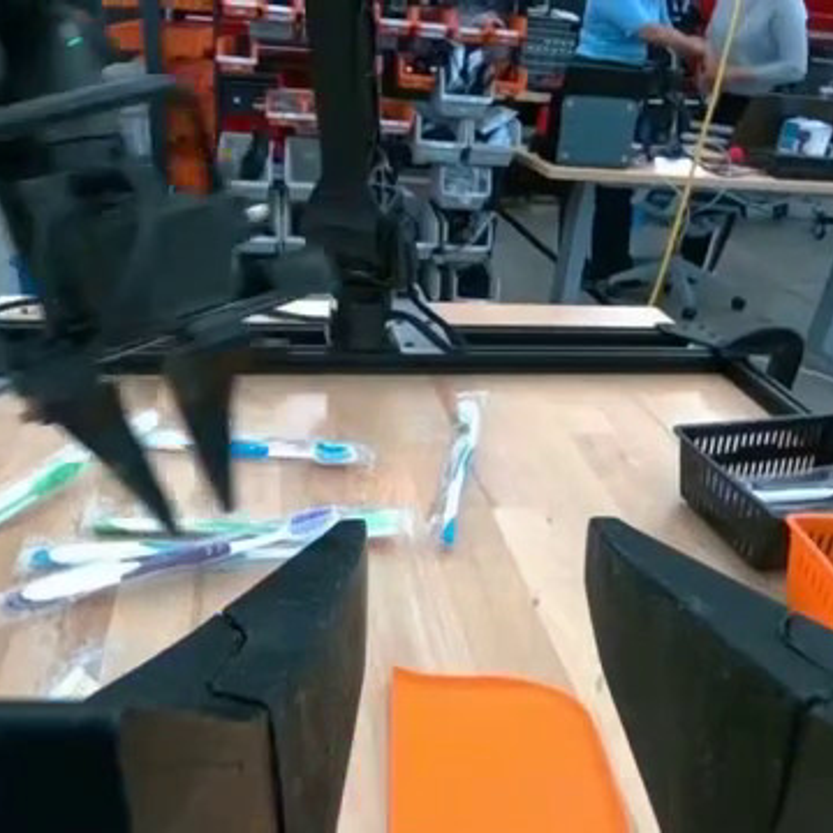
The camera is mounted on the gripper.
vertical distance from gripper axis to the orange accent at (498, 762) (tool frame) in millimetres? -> 207 down
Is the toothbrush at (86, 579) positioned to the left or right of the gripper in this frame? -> left
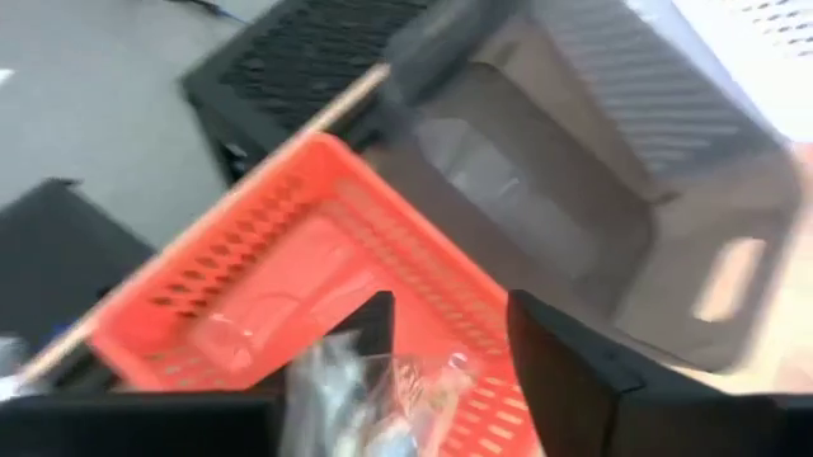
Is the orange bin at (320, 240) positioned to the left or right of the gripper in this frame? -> left
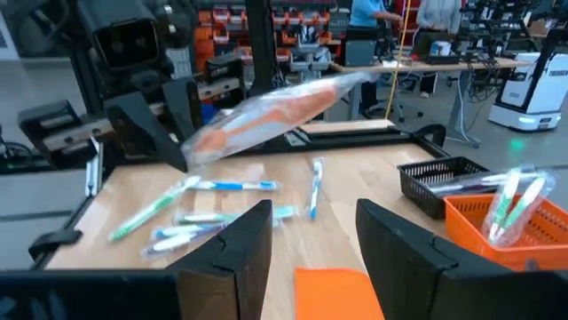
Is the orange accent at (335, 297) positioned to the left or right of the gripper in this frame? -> right
